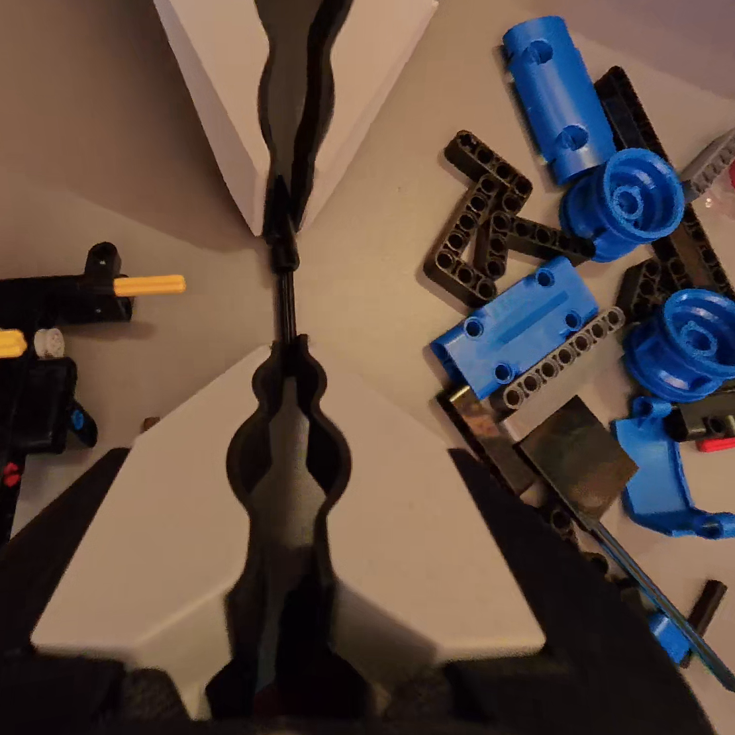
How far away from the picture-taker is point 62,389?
4.24 inches

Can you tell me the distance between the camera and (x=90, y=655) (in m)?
0.057

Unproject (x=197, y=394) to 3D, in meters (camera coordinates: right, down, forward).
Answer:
(-0.035, 0.006, 0.104)

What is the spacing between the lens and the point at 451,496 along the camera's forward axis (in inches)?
3.42

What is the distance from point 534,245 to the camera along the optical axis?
0.187 metres

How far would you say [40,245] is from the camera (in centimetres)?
13.6

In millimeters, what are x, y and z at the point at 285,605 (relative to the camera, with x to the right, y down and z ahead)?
(-24, 66, 140)

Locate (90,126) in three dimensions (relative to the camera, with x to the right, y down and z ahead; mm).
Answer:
(-81, -69, 148)

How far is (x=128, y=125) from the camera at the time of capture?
0.498ft

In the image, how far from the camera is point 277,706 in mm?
134

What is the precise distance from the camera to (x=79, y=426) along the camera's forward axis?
116mm

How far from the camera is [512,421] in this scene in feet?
0.558
